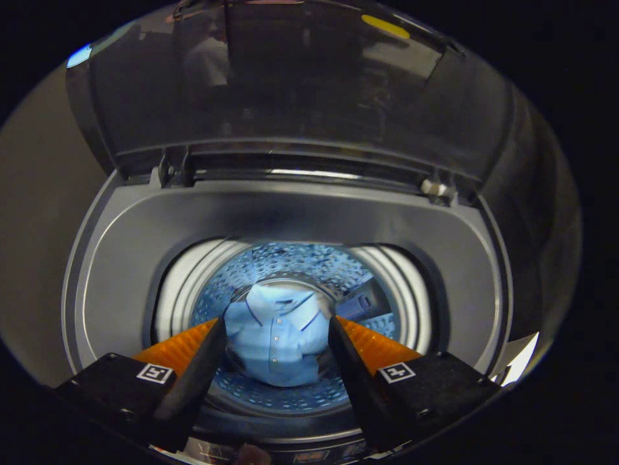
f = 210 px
**So how far away from us is the grey top-loading washing machine at pixel column 120, row 277 in this picture?**
0.117 m.

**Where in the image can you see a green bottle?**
No green bottle visible.

